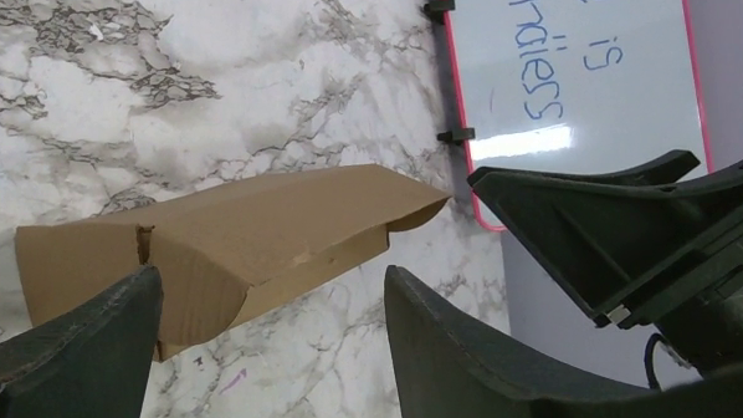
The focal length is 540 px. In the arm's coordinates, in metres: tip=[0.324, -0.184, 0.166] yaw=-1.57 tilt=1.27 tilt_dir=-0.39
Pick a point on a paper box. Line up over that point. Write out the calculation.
Paper box: pixel (246, 243)
Going straight down, the gripper lands at: (24, 295)
Gap right in the picture ≈ 0.022 m
Gap up in the picture ≈ 0.015 m
Picture right, in the arm's axes = (cos(yaw), sin(yaw)) = (cos(-1.57), sin(-1.57)) = (0.001, -1.000)
Picture up, in the arm's axes = (-sin(yaw), cos(yaw)) = (1.000, 0.001)
Move = gap right × picture right + gap up × picture up = 0.022 × (0.001, -1.000) + 0.015 × (1.000, 0.001) = (0.015, -0.022) m
Target = tip + move = (0.324, -0.184) + (0.015, -0.022) = (0.339, -0.206) m
Length of the move = √(0.015² + (-0.022)²) = 0.027 m
Lined up to begin with (within 0.02 m)? 0.027 ≥ 0.02, so no
